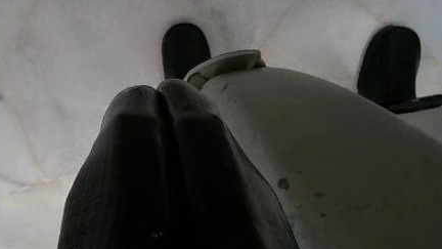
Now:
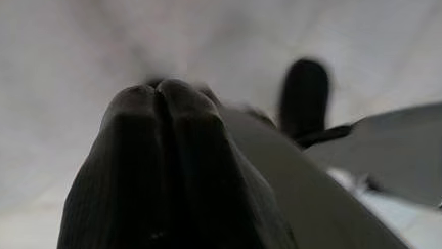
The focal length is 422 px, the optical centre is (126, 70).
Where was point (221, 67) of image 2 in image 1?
[302, 32]
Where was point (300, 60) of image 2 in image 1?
[387, 27]
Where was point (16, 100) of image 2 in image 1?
[92, 62]
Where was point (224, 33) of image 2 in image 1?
out of view
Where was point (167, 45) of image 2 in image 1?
[247, 9]
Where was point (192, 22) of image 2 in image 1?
out of view
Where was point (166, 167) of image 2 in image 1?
on the gripper
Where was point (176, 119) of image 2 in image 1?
on the gripper
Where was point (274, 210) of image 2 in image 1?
on the gripper
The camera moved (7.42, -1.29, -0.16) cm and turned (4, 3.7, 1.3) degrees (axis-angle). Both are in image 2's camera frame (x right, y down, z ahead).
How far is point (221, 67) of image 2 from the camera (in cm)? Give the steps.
Same point in image 1: (302, 32)
Lens distortion: small
Without the rotation = (302, 32) rotated by (-4, -3.7, -1.3) degrees = (270, 59)
Disparity in x = 270 - 221 = 49 px
Pixels from centre = 270 - 126 = 144 px
Depth = (focal length * move right - pixels from centre * move ahead) / disparity = (422 * 7.42 - 144 * (-0.16)) / 49 = (3131.24 - (-23.04)) / 49 = 3154.28 / 49 = 64.4 cm
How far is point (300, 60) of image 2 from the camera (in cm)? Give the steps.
Same point in image 1: (387, 27)
Lens distortion: small
Without the rotation = (387, 27) rotated by (-4, -3.7, -1.3) degrees = (349, 52)
Disparity in x = 349 - 300 = 49 px
Pixels from centre = 349 - 126 = 223 px
Depth = (focal length * move right - pixels from centre * move ahead) / disparity = (422 * 7.42 - 223 * (-0.16)) / 49 = (3131.24 - (-35.68)) / 49 = 3166.92 / 49 = 64.6 cm
